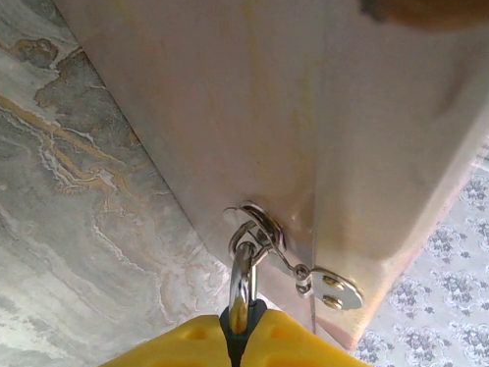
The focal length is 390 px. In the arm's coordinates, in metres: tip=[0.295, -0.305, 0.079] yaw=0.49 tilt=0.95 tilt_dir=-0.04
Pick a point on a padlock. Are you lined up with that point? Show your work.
Padlock: pixel (244, 320)
Going straight down, the gripper lands at: (77, 207)
Offset right in the picture ≈ 0.002 m
Offset up in the picture ≈ 0.012 m (as if seen from straight overhead; perspective puts the point's pixel below the landing spot)
Picture right, in the arm's axes = (cos(yaw), sin(yaw)) = (cos(0.49), sin(0.49)) = (0.882, 0.471)
Picture up, in the arm's axes = (-sin(yaw), cos(yaw)) = (-0.471, 0.882)
Move = offset right × picture right + offset up × picture up = 0.002 × (0.882, 0.471) + 0.012 × (-0.471, 0.882) = (-0.004, 0.012) m
Goal = tip + move = (0.295, -0.305) + (-0.004, 0.012) = (0.291, -0.293) m
Distance to move = √((-0.004)² + 0.012²) = 0.013 m
Lined up (within 0.02 m)? 0.013 < 0.02, so yes
